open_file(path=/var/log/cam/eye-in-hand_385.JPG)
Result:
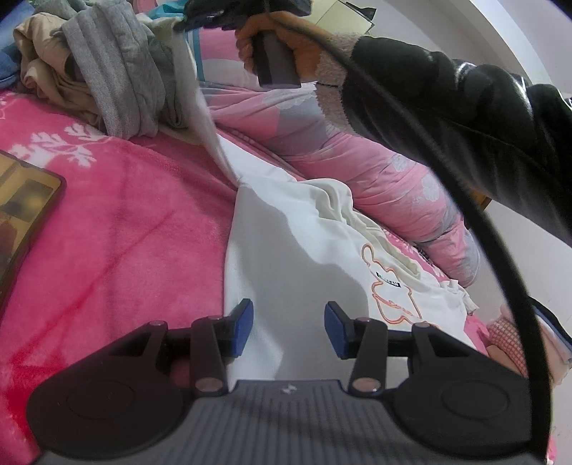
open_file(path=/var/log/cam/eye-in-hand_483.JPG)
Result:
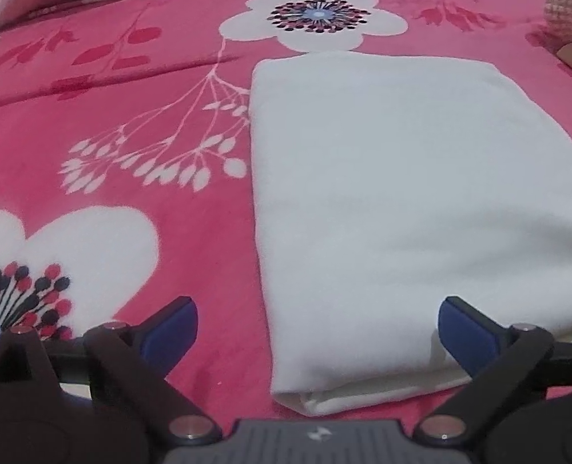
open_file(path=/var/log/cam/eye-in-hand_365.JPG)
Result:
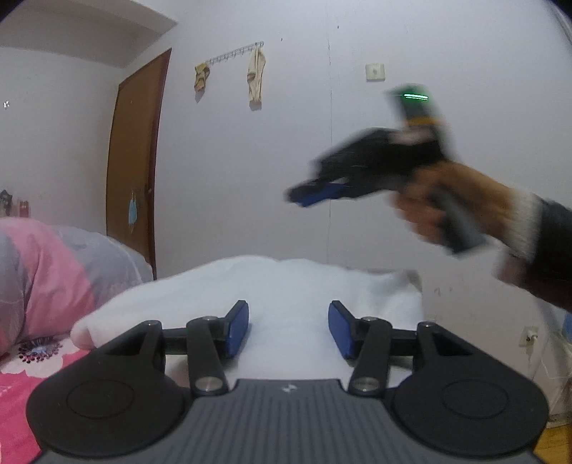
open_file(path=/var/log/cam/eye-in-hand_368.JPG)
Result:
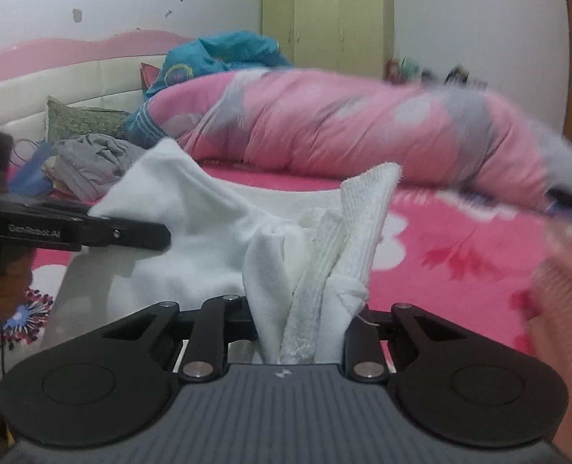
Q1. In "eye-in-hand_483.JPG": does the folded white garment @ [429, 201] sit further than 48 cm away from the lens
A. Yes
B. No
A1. B.

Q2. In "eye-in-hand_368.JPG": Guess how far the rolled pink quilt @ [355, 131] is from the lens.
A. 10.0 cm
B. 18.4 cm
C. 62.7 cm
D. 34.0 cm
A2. C.

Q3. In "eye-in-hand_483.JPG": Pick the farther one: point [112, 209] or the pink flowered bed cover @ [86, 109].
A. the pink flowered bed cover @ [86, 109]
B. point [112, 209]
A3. A.

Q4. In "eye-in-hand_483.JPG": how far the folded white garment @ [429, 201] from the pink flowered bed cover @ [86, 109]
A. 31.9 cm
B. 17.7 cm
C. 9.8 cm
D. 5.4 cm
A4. A.

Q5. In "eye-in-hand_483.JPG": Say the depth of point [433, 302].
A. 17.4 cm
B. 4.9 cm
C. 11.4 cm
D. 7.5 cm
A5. A.

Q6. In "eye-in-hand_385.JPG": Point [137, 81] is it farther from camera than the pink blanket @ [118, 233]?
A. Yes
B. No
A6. A.

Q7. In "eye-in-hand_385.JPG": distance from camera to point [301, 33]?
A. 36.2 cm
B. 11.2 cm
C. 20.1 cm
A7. C.

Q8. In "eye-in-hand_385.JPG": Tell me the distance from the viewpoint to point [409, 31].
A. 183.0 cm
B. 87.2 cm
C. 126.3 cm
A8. A.

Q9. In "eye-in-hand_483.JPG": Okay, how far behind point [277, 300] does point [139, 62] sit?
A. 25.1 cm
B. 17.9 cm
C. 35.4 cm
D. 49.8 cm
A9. A.

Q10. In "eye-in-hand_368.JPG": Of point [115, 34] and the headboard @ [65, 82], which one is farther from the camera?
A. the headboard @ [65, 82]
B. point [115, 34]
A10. B.

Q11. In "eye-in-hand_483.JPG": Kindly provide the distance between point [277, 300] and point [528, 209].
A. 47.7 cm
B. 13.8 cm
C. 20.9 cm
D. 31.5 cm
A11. B.

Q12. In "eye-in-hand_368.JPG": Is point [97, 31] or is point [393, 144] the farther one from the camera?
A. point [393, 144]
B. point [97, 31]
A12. B.

